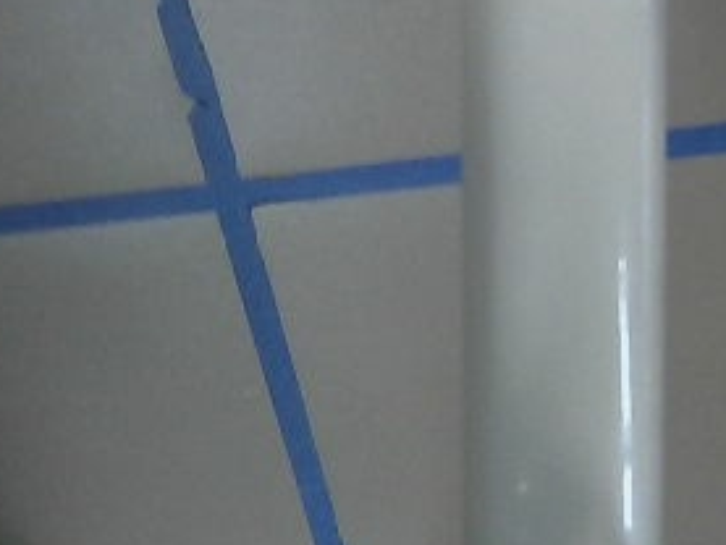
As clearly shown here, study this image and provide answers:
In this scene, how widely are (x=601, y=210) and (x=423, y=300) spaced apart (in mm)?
234

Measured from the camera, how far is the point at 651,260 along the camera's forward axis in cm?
13.5

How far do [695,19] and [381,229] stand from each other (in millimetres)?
107

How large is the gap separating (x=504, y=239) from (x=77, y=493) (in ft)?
1.047

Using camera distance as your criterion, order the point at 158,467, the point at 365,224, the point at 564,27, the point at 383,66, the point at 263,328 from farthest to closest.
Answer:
the point at 158,467
the point at 263,328
the point at 365,224
the point at 383,66
the point at 564,27

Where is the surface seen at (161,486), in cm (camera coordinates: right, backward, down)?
(-6.7, -41.9, 7.1)

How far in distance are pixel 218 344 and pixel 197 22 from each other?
0.108m

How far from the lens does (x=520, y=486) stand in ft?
0.453

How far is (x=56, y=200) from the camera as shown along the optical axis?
353 millimetres

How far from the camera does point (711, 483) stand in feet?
1.326

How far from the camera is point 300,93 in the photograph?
328mm

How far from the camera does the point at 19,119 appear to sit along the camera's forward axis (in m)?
0.338

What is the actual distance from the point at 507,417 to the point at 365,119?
0.202 metres

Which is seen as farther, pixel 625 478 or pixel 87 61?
pixel 87 61

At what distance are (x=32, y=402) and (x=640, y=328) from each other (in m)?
0.299

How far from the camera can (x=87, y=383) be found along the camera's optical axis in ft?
1.292

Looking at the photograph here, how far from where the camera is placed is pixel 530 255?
134 mm

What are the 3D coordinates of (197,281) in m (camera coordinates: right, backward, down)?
(-0.049, -0.367, 0.003)

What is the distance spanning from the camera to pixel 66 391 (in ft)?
1.301

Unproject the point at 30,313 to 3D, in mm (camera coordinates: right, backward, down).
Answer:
(-100, -378, 12)

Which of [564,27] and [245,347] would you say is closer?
[564,27]

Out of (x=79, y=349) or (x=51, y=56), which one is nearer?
(x=51, y=56)

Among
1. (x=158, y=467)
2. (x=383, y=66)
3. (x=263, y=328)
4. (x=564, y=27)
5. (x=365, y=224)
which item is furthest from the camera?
(x=158, y=467)
